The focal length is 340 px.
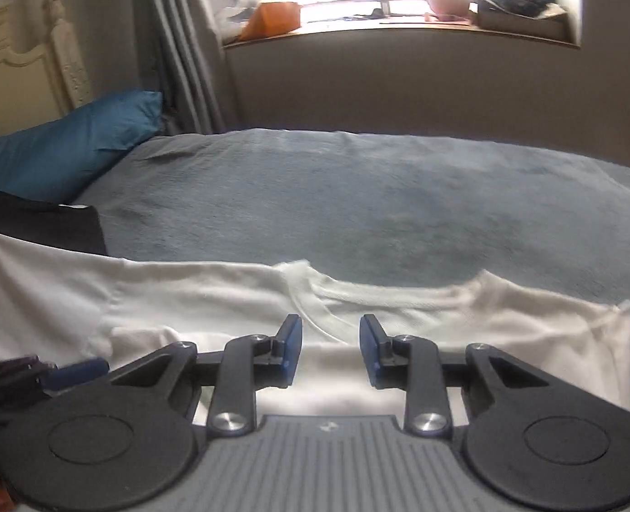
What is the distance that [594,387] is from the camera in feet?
0.549

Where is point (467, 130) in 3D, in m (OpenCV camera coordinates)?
(0.528, -0.435, 1.045)

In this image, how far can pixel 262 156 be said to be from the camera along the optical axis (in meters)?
0.499

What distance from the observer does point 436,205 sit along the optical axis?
0.353 metres

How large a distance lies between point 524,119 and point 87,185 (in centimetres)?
127.2

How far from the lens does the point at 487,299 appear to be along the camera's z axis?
250 mm

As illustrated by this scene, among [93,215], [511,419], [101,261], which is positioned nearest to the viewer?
[511,419]

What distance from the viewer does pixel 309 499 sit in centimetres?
4.2

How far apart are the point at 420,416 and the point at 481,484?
2.0 cm

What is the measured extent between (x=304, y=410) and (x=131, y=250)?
0.959ft

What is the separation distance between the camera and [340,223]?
35.2cm

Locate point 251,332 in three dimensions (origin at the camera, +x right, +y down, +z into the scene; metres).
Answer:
(-0.050, 0.061, 0.263)

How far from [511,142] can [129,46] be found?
5.256 feet

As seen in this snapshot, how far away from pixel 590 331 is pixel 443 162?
0.953 ft

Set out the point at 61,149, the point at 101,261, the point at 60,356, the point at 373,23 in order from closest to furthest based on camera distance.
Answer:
1. the point at 60,356
2. the point at 101,261
3. the point at 61,149
4. the point at 373,23

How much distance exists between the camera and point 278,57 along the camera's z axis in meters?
1.208

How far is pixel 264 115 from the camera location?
4.641 feet

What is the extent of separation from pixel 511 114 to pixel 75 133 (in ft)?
4.214

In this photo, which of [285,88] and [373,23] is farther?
[285,88]

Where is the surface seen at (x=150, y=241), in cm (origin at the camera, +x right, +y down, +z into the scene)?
(-19.9, -1.6, 37.8)

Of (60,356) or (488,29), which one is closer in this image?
(60,356)

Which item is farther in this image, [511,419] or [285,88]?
[285,88]

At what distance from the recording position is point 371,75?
1.092 metres
